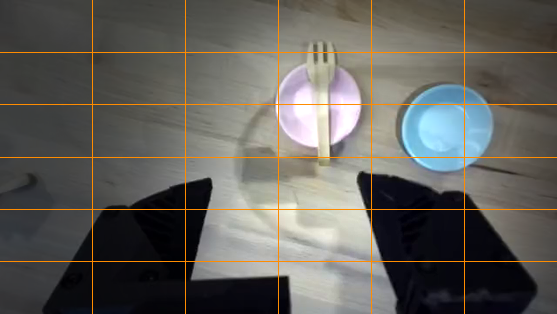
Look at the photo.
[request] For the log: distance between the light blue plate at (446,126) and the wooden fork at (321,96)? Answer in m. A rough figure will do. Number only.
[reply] 0.12
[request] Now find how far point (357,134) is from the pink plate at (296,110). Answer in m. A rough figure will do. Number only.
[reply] 0.06
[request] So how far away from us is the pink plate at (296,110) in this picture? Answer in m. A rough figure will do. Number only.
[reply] 0.30
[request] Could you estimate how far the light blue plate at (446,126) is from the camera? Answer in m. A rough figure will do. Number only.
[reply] 0.29
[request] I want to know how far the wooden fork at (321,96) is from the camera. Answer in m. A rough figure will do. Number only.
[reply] 0.30
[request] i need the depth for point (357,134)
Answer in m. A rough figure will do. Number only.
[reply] 0.31
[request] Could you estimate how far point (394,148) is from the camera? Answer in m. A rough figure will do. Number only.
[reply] 0.31
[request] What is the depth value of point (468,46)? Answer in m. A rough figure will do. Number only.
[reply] 0.28
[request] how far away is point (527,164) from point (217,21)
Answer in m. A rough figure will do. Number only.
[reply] 0.32
